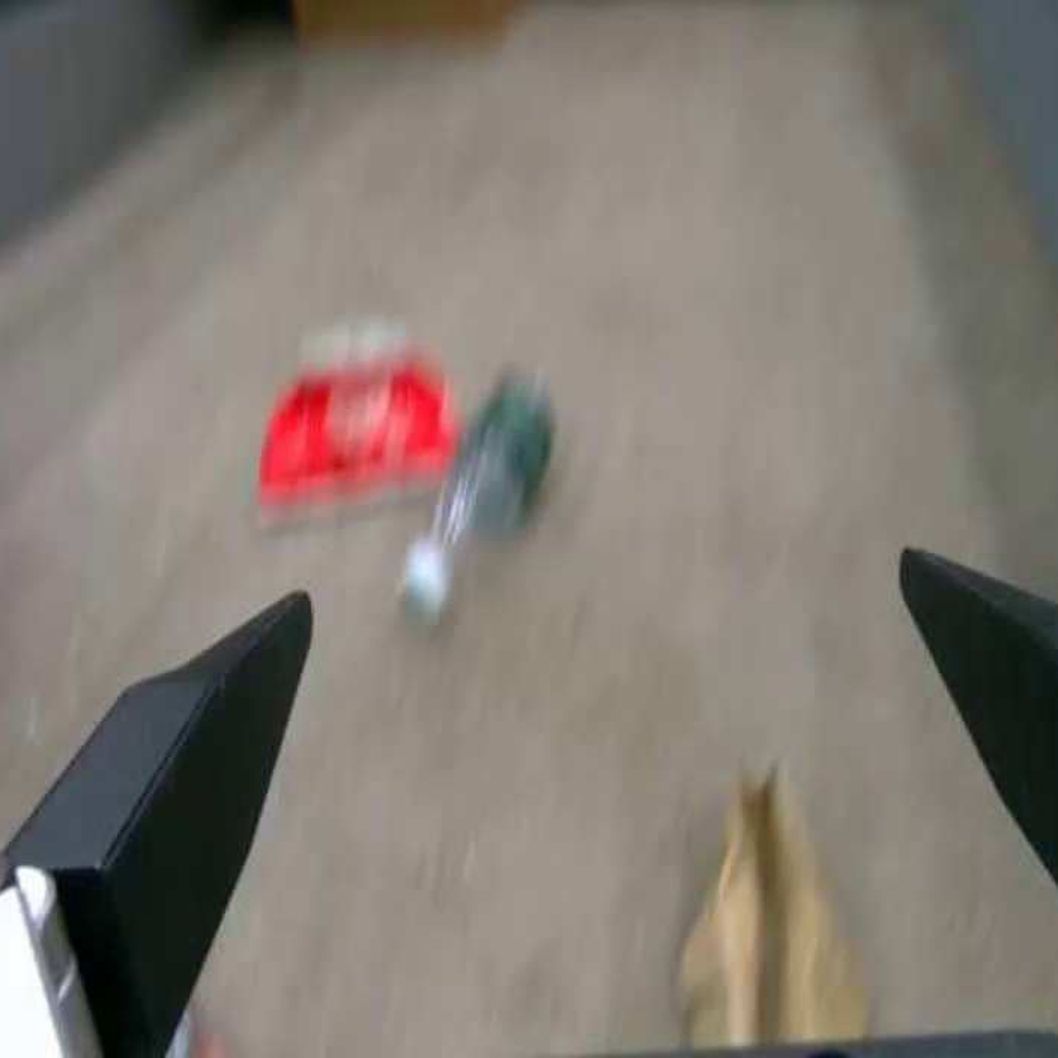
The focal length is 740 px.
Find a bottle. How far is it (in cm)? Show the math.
Location: (498, 474)
Endpoints: (445, 486), (520, 522)
Apparent size = sqrt((520 - 445)^2 + (522 - 486)^2) = 83 px
True size ≈ 5.8 cm
Depth = focal length * true size / apparent size = 740 * 5.8 / 83 = 51.7 cm
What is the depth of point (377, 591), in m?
0.528
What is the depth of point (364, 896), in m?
0.389
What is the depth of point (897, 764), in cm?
41.3
